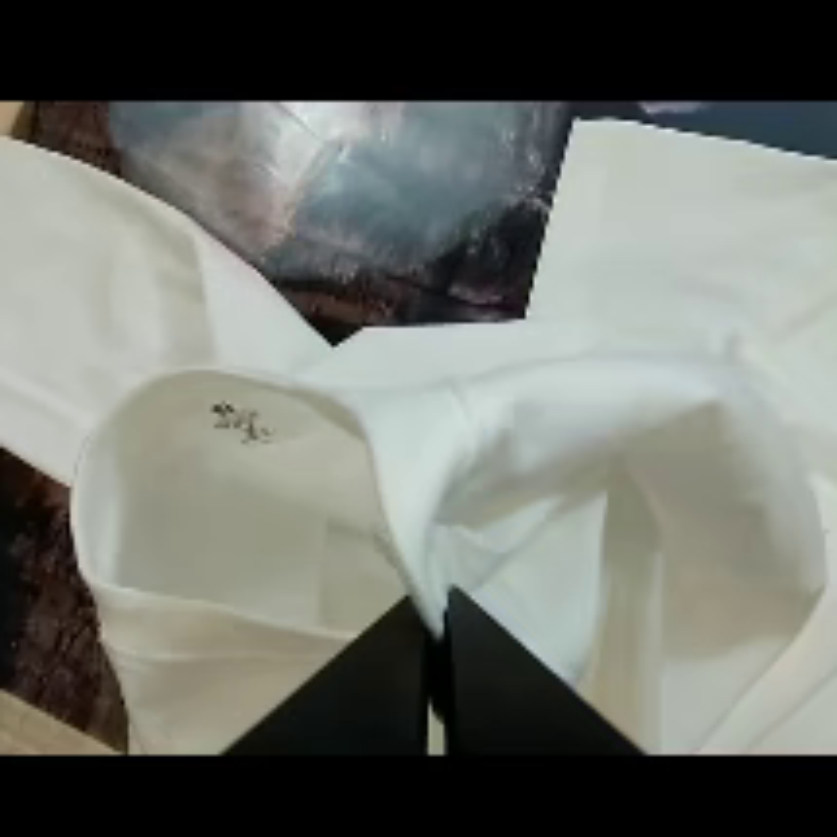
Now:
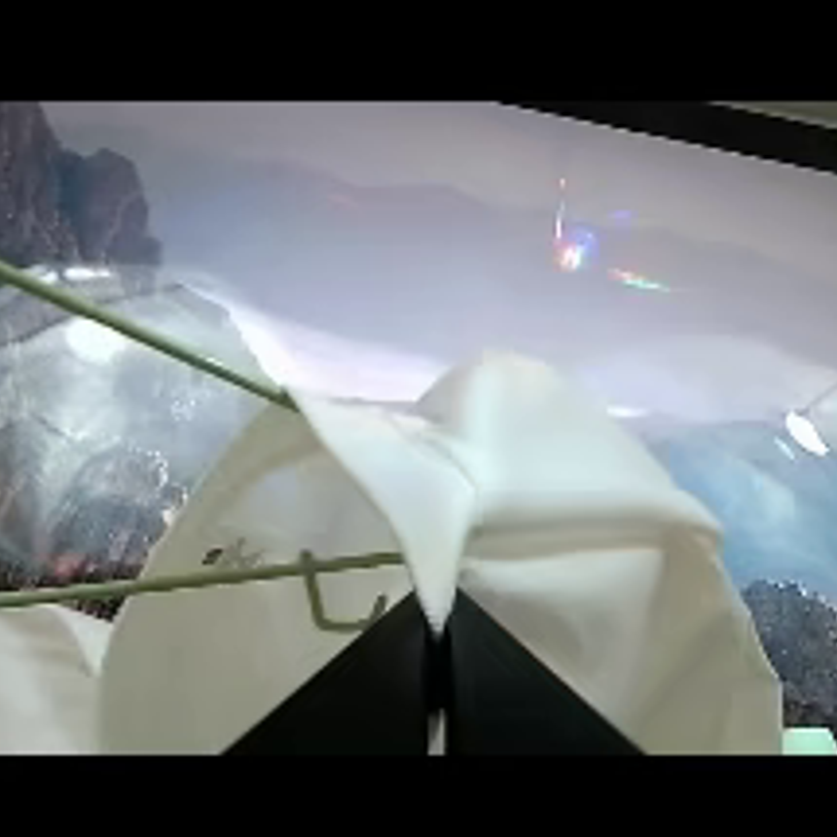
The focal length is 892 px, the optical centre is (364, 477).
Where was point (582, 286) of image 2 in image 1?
out of view
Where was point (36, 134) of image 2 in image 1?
out of view
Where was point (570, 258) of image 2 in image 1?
out of view
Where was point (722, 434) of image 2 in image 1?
out of view
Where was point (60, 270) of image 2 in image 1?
out of view
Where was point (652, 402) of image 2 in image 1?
out of view
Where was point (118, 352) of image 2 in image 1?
out of view
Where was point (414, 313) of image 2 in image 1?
out of view
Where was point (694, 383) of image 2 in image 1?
out of view
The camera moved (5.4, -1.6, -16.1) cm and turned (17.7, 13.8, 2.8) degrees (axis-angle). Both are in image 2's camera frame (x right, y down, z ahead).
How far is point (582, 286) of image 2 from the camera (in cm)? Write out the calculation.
In image 1: out of view, so can't triangulate
Depth ~ 61.1 cm
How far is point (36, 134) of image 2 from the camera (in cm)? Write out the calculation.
In image 1: out of view, so can't triangulate
Depth ~ 68.1 cm
